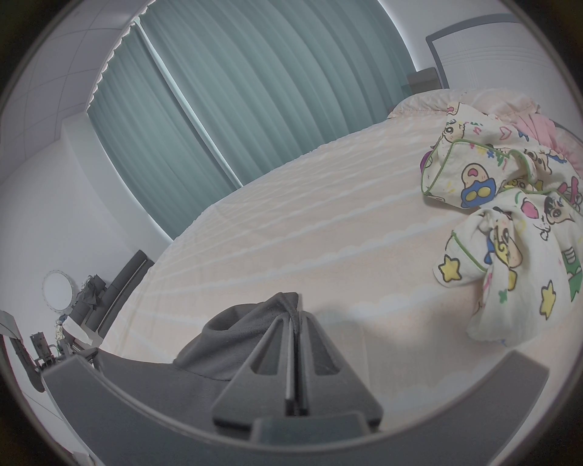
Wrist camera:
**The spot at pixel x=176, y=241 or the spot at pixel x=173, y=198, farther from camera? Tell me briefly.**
The farther one is the spot at pixel x=173, y=198.

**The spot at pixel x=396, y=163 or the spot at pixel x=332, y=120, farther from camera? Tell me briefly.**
The farther one is the spot at pixel x=332, y=120.

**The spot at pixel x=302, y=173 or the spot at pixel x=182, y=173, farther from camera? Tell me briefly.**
The farther one is the spot at pixel x=182, y=173.

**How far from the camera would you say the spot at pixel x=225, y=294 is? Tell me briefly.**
Roughly 24.0cm.

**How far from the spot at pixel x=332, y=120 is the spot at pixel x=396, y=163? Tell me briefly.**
About 104.2cm, straight-line.

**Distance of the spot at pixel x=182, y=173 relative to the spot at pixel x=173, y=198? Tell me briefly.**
40.4cm

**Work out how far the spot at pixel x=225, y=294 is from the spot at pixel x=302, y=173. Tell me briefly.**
My estimate is 48.6cm.

